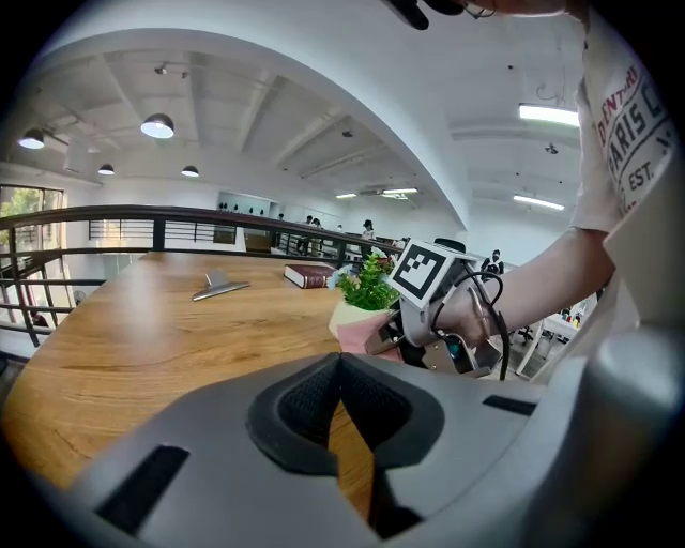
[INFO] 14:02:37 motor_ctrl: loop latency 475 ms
- Which sits further from the lens, the dark red book at (311, 275) or the point at (355, 136)? Answer in a sentence.
- The point at (355, 136) is the more distant one.
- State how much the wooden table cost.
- The photo doesn't show what the table cost, so I can't tell.
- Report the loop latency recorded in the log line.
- 475 ms
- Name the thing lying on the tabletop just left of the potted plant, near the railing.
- a dark red book
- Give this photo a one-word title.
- Workspace
